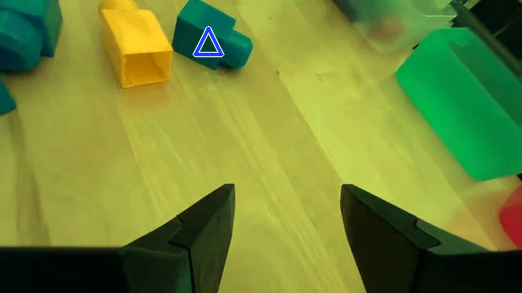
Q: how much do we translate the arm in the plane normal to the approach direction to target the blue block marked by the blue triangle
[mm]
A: left 51 mm, up 61 mm
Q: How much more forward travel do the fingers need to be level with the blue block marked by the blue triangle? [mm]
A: roughly 115 mm
